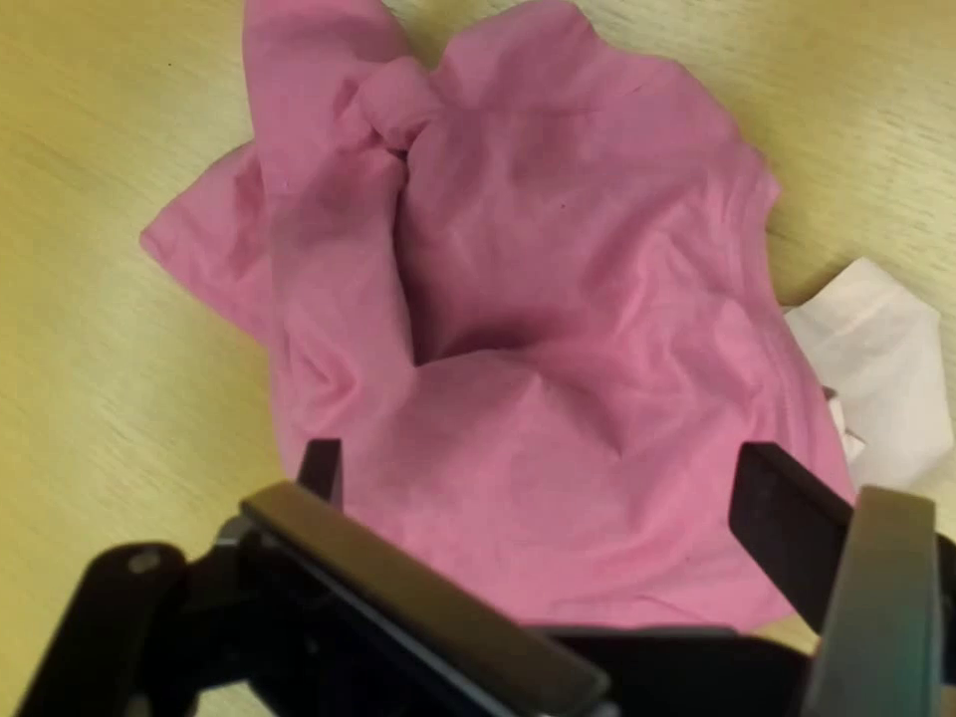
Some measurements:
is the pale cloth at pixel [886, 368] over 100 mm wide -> Nope.
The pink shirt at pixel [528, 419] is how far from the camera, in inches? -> 10.2
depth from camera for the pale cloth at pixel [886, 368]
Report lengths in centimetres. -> 27.5
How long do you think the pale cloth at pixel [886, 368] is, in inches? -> 3.3
